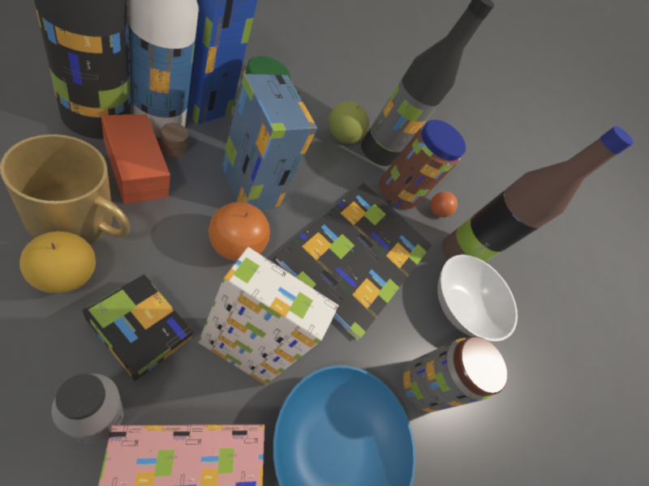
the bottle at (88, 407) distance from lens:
27.3cm
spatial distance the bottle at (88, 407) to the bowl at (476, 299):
56.5cm
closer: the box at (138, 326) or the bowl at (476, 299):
the box
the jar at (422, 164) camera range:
59.8cm
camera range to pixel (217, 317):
36.2cm
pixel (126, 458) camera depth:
30.6cm
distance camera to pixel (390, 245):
61.9cm
